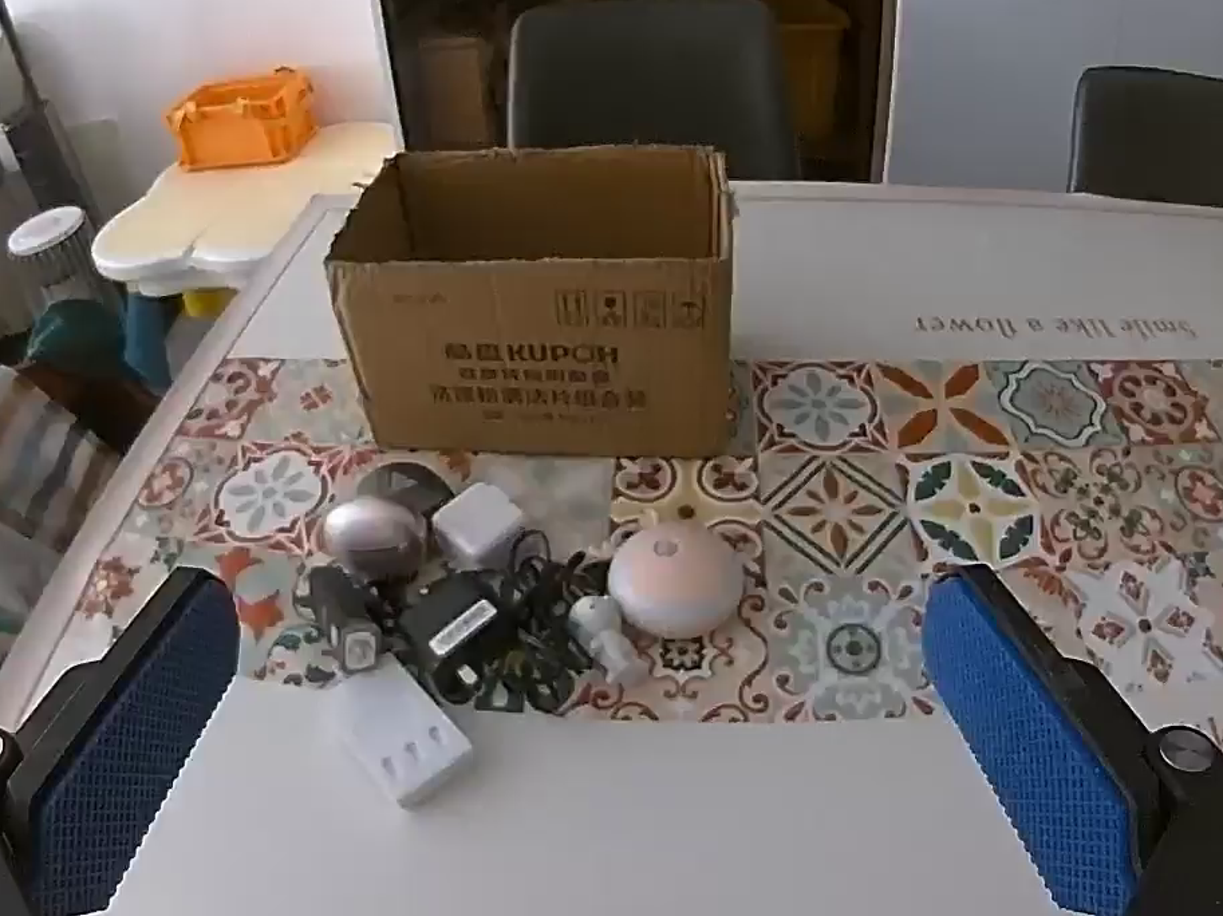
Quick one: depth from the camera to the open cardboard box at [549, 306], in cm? ~44.6 cm.
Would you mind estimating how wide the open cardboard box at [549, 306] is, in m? ~0.223 m.
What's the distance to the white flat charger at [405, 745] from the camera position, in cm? ~35.1 cm.
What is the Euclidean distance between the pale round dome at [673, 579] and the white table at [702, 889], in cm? ~15.8 cm.
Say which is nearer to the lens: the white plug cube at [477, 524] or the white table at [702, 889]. The white table.
